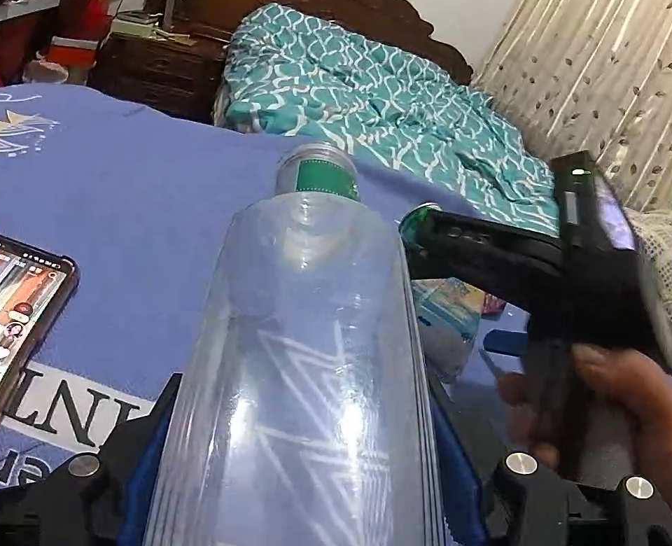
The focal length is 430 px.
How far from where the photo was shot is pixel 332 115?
853mm

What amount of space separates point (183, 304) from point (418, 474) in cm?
18.0

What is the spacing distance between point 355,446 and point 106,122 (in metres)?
0.450

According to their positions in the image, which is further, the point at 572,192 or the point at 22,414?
the point at 572,192

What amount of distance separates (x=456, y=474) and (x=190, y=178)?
1.144ft

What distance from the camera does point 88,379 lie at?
161mm

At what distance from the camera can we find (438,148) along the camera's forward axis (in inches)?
47.00

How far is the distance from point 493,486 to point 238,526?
0.050 metres

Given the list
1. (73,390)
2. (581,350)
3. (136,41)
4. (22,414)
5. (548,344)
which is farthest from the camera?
(136,41)

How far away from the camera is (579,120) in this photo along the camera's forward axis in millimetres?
1685

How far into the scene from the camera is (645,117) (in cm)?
136.9

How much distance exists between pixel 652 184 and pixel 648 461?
1.716 metres

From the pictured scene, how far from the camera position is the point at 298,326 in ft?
0.351

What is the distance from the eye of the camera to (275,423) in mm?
86

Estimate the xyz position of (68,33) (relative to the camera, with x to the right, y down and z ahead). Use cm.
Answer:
(-107.6, -99.4, 131.0)

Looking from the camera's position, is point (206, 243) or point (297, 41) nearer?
point (206, 243)

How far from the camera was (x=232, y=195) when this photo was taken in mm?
372

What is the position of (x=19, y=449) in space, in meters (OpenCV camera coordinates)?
(-0.119, 0.067, 0.120)

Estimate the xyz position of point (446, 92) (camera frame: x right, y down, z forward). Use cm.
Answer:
(58.1, -92.2, 202.7)

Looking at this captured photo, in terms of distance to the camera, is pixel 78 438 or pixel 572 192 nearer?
pixel 78 438

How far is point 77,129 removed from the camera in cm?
35.3

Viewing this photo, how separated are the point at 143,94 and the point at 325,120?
1136mm

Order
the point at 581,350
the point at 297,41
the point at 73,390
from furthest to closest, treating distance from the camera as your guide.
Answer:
the point at 297,41 → the point at 581,350 → the point at 73,390
